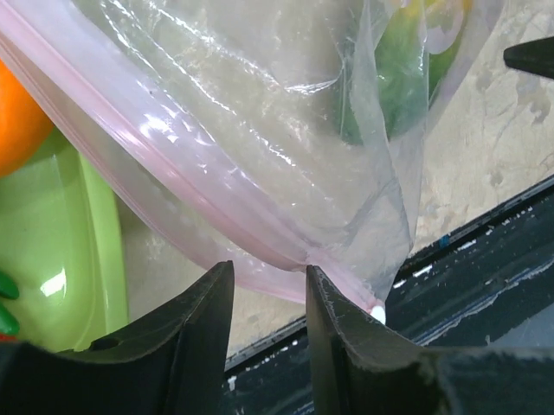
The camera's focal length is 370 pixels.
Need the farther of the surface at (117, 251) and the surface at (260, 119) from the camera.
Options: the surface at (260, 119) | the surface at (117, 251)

the surface at (260, 119)

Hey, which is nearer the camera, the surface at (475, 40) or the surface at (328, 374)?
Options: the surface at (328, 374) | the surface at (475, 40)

the surface at (328, 374)

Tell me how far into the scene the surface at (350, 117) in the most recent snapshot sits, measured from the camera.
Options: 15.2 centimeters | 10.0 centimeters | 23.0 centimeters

23.0 centimeters

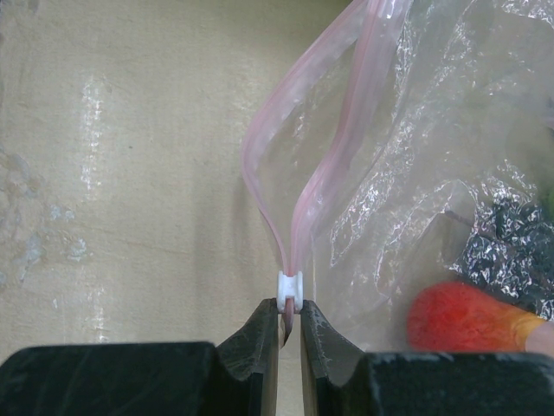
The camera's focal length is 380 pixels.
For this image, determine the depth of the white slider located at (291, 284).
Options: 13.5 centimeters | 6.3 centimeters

13.5 centimeters

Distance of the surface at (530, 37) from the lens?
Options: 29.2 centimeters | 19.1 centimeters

29.2 centimeters

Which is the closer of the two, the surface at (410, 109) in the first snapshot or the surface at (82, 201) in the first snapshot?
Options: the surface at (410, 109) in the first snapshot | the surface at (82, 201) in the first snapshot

the surface at (82, 201) in the first snapshot

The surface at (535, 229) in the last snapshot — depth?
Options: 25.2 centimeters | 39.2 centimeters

25.2 centimeters

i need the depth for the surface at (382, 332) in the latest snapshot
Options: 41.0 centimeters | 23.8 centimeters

23.8 centimeters

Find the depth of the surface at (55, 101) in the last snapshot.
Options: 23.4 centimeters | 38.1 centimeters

23.4 centimeters

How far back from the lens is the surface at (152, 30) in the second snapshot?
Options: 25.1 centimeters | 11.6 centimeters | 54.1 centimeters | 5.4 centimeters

25.1 centimeters

